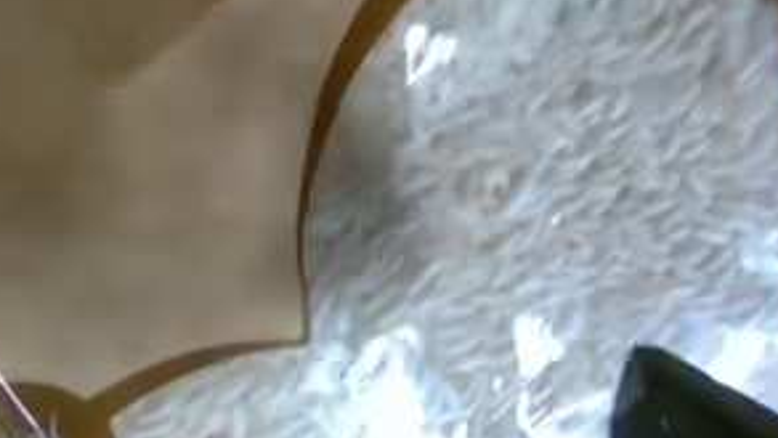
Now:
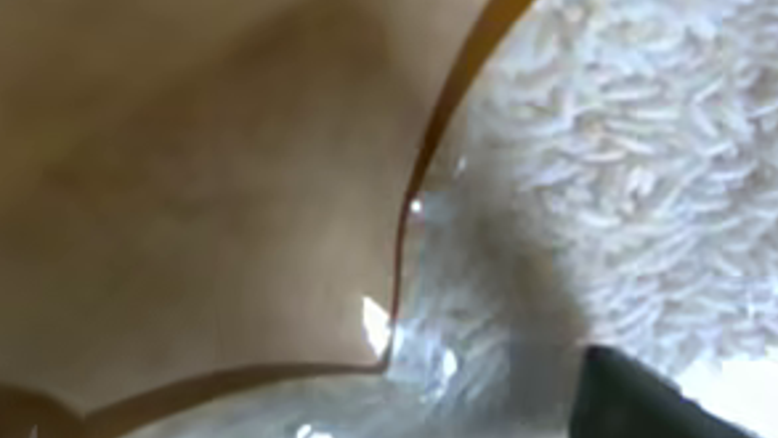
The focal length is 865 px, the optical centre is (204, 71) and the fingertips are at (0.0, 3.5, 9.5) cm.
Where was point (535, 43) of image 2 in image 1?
[378, 86]
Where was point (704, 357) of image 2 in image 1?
[580, 312]
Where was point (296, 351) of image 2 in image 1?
[236, 333]
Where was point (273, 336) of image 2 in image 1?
[217, 322]
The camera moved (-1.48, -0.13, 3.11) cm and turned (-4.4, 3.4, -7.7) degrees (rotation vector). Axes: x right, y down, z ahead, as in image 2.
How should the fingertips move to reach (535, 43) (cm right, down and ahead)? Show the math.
In image 1: (378, 86)
Lens distortion: small
Without the rotation = (378, 86) rotated by (4.4, -3.4, 7.7) degrees = (326, 39)
Parallax in x = 326 - 535 = -209 px
Pixels from centre = 326 - 204 = 122 px
Depth = (focal length * move right - pixels from centre * move ahead) / parallax = (865 * (-1.48) - 122 * 3.11) / (-209) = (-1280.2 - 379.42) / (-209) = -1659.62 / (-209) = 7.9 cm
Right of the camera = (x - centre x) * depth / focal length = (535 - 204) * 7.9 / 865 = 3.0 cm
Down from the camera = (y - centre y) * depth / focal length = (43 - 71) * 7.9 / 865 = -0.3 cm
From the fingertips = (right, down, depth) - fingertips = (3.0, -0.3, 7.9) - (0.0, 3.5, 9.5) = (3.0, -3.8, -1.6) cm
Between the fingers? no
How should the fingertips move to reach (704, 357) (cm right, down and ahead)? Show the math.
In image 1: (580, 312)
Lens distortion: small
Without the rotation = (580, 312) rotated by (4.4, -3.4, 7.7) degrees = (484, 280)
Parallax in x = 484 - 704 = -220 px
Pixels from centre = 484 - 204 = 280 px
Depth = (focal length * move right - pixels from centre * move ahead) / parallax = (865 * (-1.48) - 280 * 3.11) / (-220) = (-1280.2 - 870.8) / (-220) = -2151 / (-220) = 9.8 cm
Right of the camera = (x - centre x) * depth / focal length = (704 - 204) * 9.8 / 865 = 5.7 cm
Down from the camera = (y - centre y) * depth / focal length = (357 - 71) * 9.8 / 865 = 3.2 cm
From the fingertips = (right, down, depth) - fingertips = (5.7, 3.2, 9.8) - (0.0, 3.5, 9.5) = (5.7, -0.3, 0.3) cm
Between the fingers? no
